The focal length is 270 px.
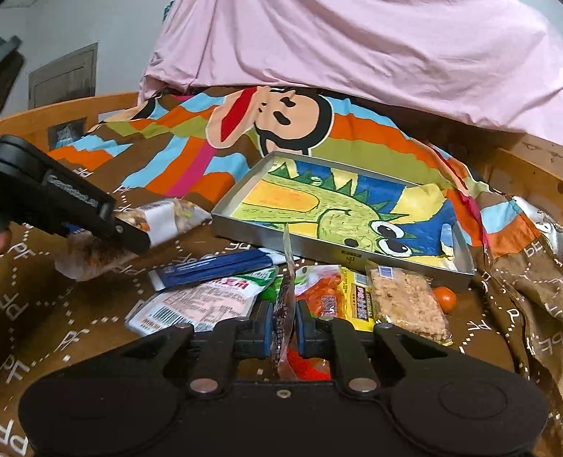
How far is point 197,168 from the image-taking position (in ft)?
1.54

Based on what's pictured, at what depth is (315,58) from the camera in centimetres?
65.4

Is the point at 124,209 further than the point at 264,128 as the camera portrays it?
No

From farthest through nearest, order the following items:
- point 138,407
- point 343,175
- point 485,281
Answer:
point 343,175 → point 485,281 → point 138,407

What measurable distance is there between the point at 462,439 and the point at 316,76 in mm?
778

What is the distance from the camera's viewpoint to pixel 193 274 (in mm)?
265

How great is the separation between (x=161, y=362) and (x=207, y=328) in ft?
0.51

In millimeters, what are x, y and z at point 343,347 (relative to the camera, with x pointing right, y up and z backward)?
(18, -35, -73)

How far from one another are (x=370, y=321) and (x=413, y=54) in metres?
0.65

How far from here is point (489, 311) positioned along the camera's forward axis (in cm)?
23.6

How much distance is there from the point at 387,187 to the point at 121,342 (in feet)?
1.61

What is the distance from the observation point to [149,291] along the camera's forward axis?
229 millimetres

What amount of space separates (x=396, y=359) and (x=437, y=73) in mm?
712

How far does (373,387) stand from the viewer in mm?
52

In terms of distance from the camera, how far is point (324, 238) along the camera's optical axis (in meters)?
0.37

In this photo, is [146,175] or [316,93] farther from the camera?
[316,93]

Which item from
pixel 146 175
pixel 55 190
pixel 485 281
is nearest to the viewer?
pixel 55 190

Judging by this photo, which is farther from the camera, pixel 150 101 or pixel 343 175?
pixel 150 101

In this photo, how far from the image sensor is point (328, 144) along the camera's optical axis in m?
0.56

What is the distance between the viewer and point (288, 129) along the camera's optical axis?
22.98 inches

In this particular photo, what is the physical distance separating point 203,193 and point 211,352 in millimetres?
354

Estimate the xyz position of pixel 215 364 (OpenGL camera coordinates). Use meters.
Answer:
(-0.018, -0.036, -0.063)

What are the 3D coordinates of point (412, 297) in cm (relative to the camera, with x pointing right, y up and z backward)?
(13.5, -6.9, -24.8)
